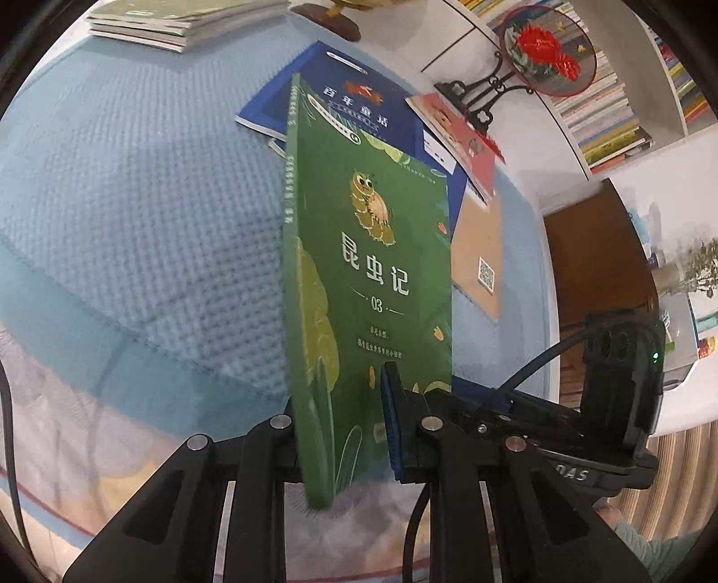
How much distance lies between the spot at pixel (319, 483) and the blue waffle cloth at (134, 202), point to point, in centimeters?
approx. 15.7 cm
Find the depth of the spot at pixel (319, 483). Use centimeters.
approx. 7.0 cm
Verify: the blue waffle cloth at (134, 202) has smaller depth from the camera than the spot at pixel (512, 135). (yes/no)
yes
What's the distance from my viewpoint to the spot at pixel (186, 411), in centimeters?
approx. 10.4 cm
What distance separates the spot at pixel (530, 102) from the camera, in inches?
approx. 15.4 in
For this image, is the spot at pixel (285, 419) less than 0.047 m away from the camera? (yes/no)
no
